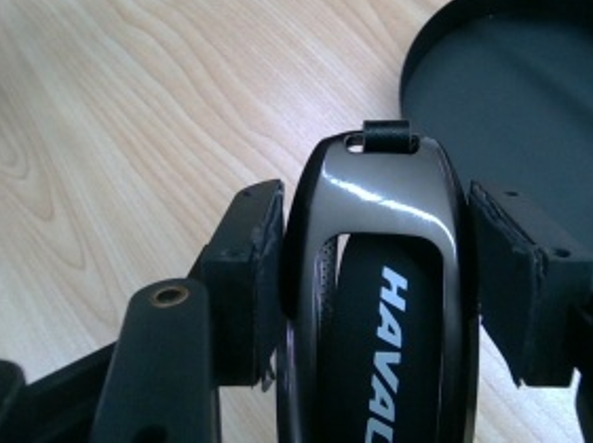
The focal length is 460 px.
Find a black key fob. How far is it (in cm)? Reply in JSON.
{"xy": [376, 281], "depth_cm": 8.4}
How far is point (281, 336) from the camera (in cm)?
8.7
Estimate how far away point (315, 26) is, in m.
0.294
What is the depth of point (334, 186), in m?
0.091
